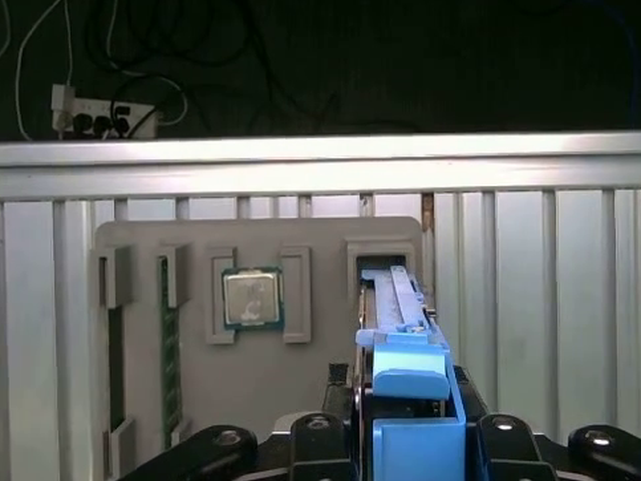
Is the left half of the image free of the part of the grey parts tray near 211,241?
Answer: No
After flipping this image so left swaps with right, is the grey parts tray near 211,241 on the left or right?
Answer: Right
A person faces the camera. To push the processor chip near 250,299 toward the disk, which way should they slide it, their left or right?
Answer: Left
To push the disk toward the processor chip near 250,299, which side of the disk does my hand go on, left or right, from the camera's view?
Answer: Right
